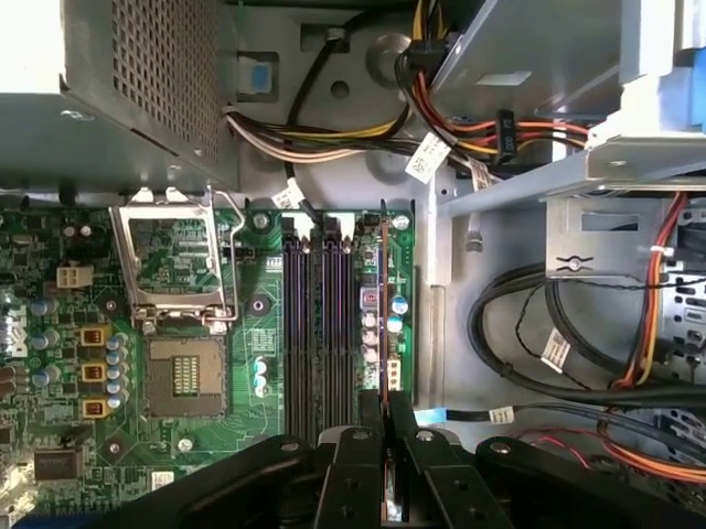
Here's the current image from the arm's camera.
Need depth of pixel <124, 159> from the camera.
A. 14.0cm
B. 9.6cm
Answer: A.
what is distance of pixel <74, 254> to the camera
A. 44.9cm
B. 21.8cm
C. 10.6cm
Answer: B.
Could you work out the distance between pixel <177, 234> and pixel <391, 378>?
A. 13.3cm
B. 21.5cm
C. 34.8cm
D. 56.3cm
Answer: A.
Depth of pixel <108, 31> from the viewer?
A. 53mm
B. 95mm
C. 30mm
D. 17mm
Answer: B.
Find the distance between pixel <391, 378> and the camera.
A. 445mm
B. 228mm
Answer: B.
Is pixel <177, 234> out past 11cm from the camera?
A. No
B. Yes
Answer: B.
